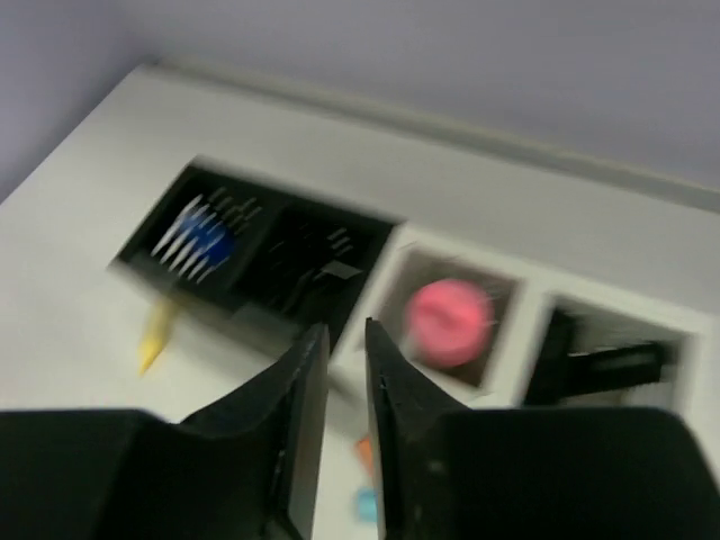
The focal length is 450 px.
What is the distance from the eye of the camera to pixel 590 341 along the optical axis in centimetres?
27.8

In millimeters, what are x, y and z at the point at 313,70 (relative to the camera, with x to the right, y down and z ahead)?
(-62, -256, 559)

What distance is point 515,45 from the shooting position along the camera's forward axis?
1.330 feet

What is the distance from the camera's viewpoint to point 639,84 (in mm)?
381

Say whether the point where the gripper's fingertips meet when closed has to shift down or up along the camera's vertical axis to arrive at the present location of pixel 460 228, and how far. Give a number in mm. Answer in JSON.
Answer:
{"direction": "up", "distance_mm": 63}

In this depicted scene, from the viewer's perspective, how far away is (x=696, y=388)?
218mm

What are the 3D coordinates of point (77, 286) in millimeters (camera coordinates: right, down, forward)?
(-311, 14, 481)

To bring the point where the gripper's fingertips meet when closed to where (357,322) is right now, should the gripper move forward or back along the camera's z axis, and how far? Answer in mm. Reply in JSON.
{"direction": "forward", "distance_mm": 118}

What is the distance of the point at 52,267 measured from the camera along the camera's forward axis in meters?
0.500

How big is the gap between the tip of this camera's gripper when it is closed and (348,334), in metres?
0.117

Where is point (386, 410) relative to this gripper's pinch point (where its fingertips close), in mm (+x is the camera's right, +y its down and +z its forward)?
(10, 5, -70)

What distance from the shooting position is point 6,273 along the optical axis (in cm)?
50.7

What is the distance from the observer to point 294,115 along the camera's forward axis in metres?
0.567

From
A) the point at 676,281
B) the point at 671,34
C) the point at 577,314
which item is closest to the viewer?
the point at 577,314

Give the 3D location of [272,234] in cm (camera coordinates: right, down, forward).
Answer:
(-6.4, -2.8, 31.9)

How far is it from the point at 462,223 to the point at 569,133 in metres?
0.147

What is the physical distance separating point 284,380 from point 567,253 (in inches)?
15.03

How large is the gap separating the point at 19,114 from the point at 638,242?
0.735 meters

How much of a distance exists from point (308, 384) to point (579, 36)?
15.94 inches

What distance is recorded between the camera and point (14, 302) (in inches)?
19.07

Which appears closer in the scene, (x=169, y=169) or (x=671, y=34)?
(x=671, y=34)

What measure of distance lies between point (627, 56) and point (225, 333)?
399 millimetres

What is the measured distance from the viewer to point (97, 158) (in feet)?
1.908

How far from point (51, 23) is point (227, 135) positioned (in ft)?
0.885

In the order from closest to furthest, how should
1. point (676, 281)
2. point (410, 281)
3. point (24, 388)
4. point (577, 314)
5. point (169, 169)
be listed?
point (577, 314) → point (410, 281) → point (676, 281) → point (24, 388) → point (169, 169)

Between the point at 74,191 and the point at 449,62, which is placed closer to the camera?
the point at 449,62
